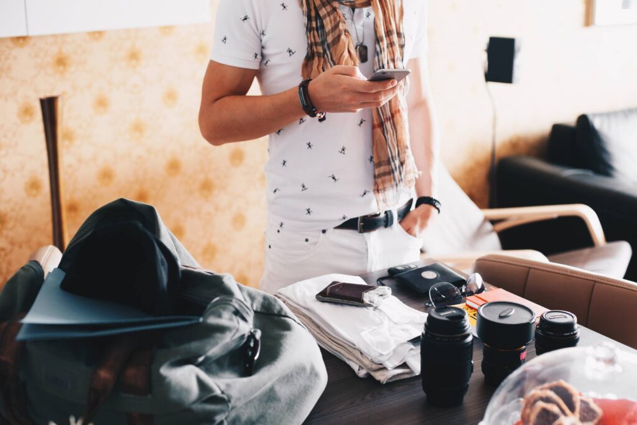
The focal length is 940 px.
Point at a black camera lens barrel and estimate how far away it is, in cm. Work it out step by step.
Location: (446, 356)
Edge pixels: (445, 406), (448, 307)
Span in pixels = √((448 − 445)² + (406 − 307)²) = 99 px
Actual span ≈ 14.6 cm
Distance from the camera = focal length × actual span / span in pixels = 940 × 14.6 / 99 = 138.6 cm
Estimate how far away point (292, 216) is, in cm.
192.9
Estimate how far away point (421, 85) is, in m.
2.14
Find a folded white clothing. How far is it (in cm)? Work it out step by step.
Location: (362, 321)
Edge pixels: (282, 288), (419, 348)
Span in pixels = √((419 − 282)² + (348 − 288)²) = 150 px
Actual span ≈ 25.0 cm
Distance from the camera = focal length × actual span / span in pixels = 940 × 25.0 / 150 = 156.7 cm
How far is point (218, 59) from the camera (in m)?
1.83
